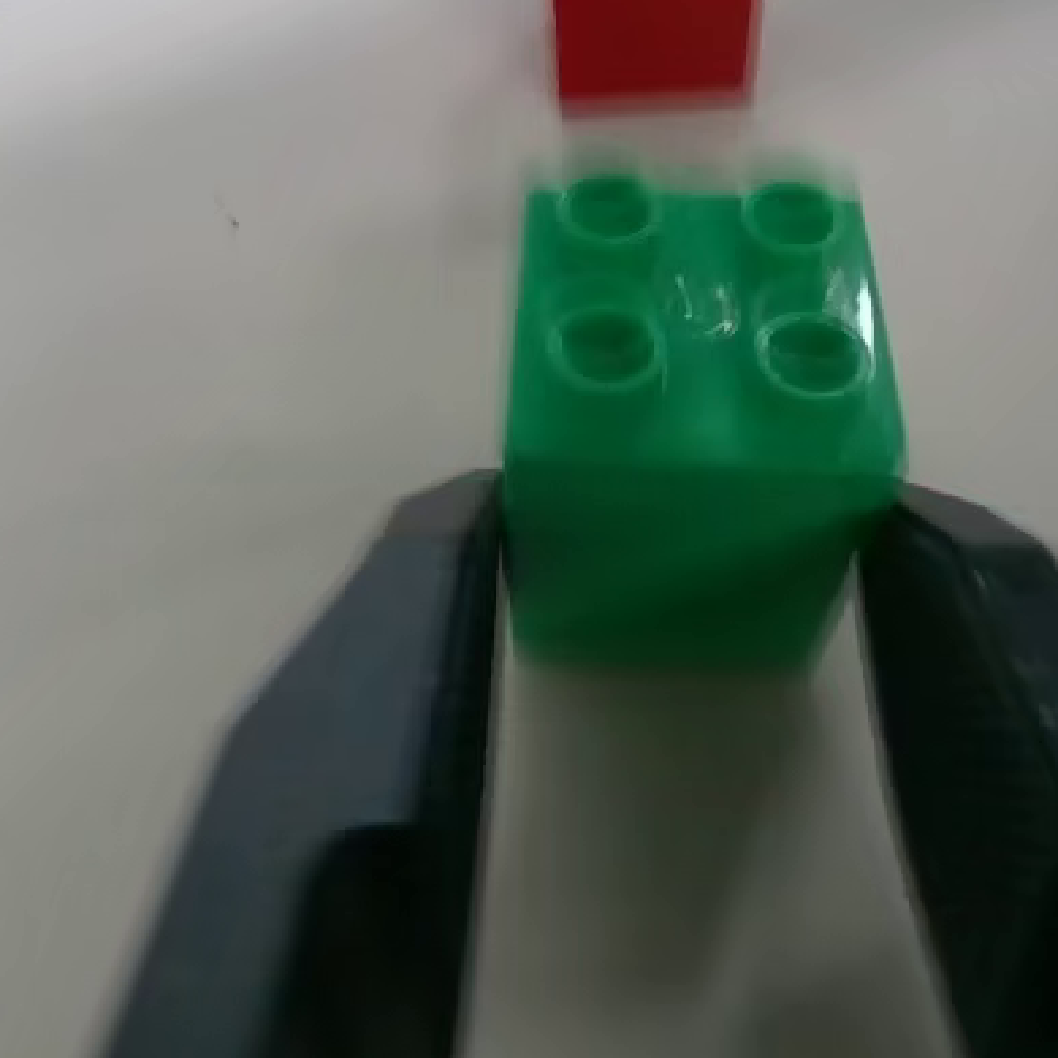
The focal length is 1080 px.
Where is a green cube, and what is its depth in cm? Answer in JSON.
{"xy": [703, 459], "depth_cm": 8.6}
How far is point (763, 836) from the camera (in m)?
0.092
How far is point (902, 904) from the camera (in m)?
0.087
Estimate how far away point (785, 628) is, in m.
0.100
